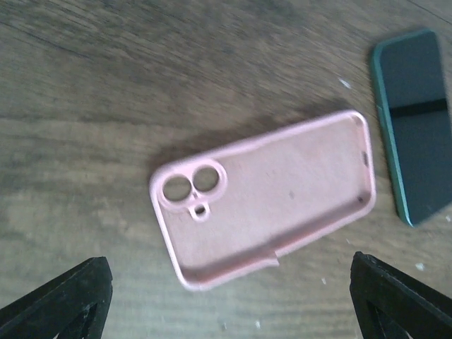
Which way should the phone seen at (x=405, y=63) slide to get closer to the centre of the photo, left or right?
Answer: Left
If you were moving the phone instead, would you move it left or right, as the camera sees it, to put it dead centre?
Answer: Left
